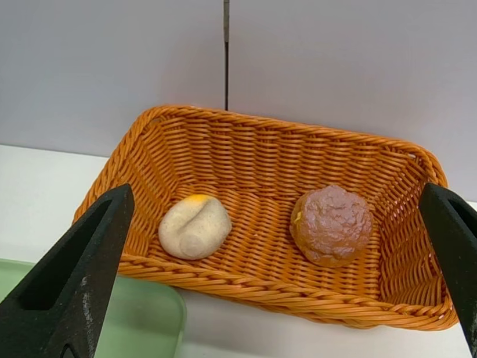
Confirm or deny: the pale bun at [194, 226] is wider than 120 mm. (yes/no)
Answer: No.
For a two-finger grasp, how wide is the pinkish-brown puff at [332, 223]?
Answer: I'd say 73 mm.
distance camera the pale bun at [194, 226]
Answer: It's 337 mm away.
